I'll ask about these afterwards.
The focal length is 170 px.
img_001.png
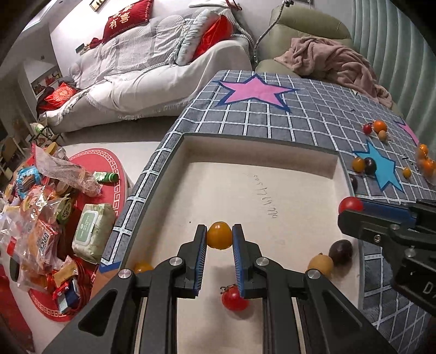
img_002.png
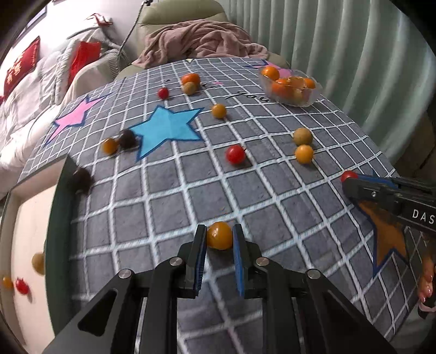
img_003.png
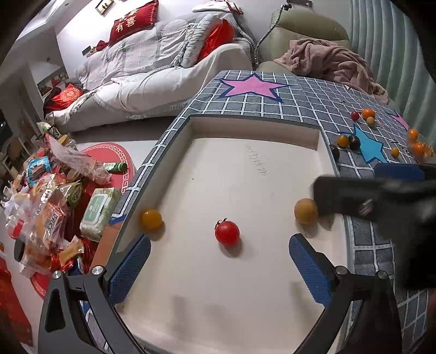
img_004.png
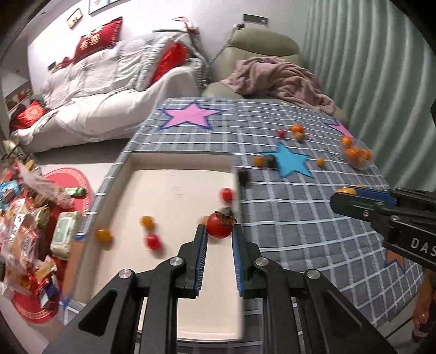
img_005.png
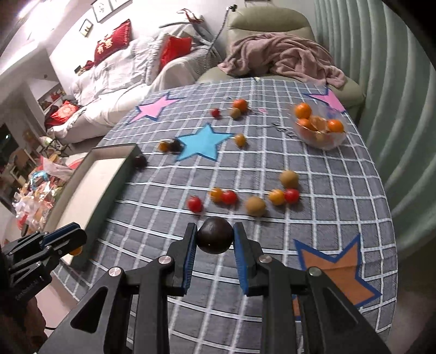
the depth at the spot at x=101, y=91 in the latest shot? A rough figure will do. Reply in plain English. It's roughly 154 cm from the lens.
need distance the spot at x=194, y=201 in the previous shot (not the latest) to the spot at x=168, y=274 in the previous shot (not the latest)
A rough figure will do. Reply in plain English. Somewhere around 20 cm.
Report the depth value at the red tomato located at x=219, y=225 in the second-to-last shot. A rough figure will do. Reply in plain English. Depth: 11 cm.
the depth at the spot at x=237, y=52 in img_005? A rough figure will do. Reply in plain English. Approximately 70 cm.
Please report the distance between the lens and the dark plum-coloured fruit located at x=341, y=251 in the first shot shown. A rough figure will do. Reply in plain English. 12 cm.
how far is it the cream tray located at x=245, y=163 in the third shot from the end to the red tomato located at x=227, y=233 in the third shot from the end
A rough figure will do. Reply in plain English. Straight line: 11 cm.
